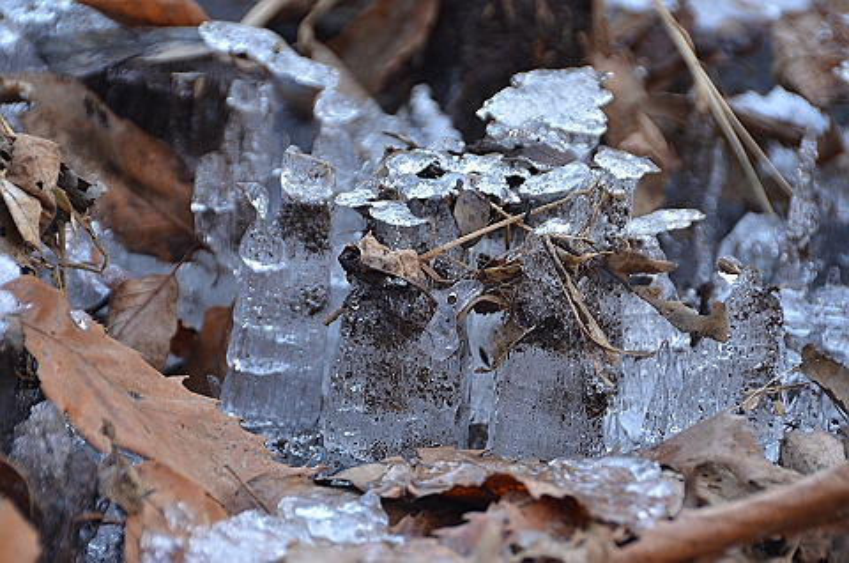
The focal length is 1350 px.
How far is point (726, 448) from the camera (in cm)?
25.7
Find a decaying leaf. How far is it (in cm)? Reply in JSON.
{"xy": [506, 480], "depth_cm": 24.0}
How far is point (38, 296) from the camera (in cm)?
25.7
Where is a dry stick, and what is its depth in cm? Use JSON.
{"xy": [501, 225], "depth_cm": 30.0}
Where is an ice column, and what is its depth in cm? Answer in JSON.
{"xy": [400, 328], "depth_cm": 29.3}
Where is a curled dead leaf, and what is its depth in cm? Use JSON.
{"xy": [135, 397], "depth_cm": 25.9}
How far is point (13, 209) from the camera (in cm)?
27.1
